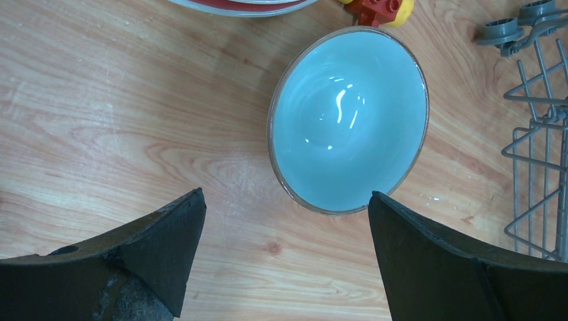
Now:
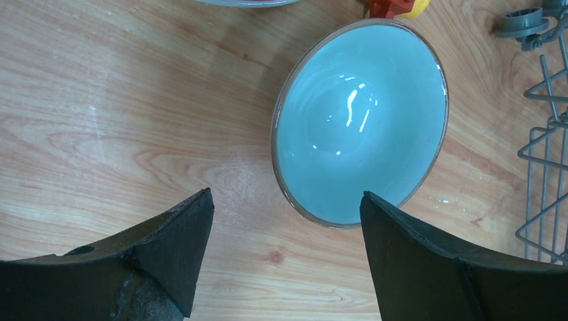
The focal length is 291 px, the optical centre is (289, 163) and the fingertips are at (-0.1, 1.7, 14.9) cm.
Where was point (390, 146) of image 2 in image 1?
[378, 142]
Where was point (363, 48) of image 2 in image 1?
[349, 52]
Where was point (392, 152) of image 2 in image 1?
[380, 147]
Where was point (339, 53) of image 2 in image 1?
[328, 57]
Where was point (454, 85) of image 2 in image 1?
[440, 89]
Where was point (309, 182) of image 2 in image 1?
[305, 175]
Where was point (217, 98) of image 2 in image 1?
[220, 98]
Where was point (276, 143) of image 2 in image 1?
[272, 139]
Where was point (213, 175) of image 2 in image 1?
[216, 168]
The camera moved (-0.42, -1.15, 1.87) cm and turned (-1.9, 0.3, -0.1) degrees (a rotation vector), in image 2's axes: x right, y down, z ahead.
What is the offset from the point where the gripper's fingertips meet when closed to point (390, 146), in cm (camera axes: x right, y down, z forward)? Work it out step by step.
Match in image 1: (378, 142)
Lens distortion: small
With the camera's turn undone = (378, 142) rotated by (1.9, -0.3, 0.1) degrees = (377, 132)
Parallax in y = 132 - 146 = -14 px
Pixels from centre = 132 - 163 = -31 px
Depth = (focal length * move down - pixels from centre * move ahead) / parallax = (291 * (-1.15) - (-31) * 1.87) / (-14) = (-334.65 - (-57.97)) / (-14) = -276.68 / (-14) = 19.8 cm
Right of the camera = (x - centre x) * depth / focal length = (390 - 289) * 19.8 / 291 = 6.9 cm
Down from the camera = (y - centre y) * depth / focal length = (146 - 163) * 19.8 / 291 = -1.2 cm
From the fingertips = (right, down, depth) - fingertips = (6.9, -1.2, 19.8) - (-0.1, 1.7, 14.9) = (7.0, -2.9, 4.9) cm
Would the fingertips close on that exact spot? no
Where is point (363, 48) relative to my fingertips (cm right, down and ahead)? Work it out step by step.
Match in image 1: (349, 52)
Lens distortion: small
With the camera's turn undone = (349, 52) rotated by (1.9, -0.3, 0.1) degrees = (348, 41)
Parallax in x = 348 - 363 = -15 px
Pixels from centre = 348 - 289 = 59 px
Depth = (focal length * move right - pixels from centre * move ahead) / parallax = (291 * (-0.42) - 59 * 1.87) / (-15) = (-122.22 - 110.33) / (-15) = -232.55 / (-15) = 15.5 cm
Right of the camera = (x - centre x) * depth / focal length = (363 - 289) * 15.5 / 291 = 3.9 cm
Down from the camera = (y - centre y) * depth / focal length = (48 - 163) * 15.5 / 291 = -6.1 cm
From the fingertips = (right, down, depth) - fingertips = (3.9, -6.1, 15.5) - (-0.1, 1.7, 14.9) = (4.0, -7.8, 0.6) cm
Would the fingertips close on that exact spot? no
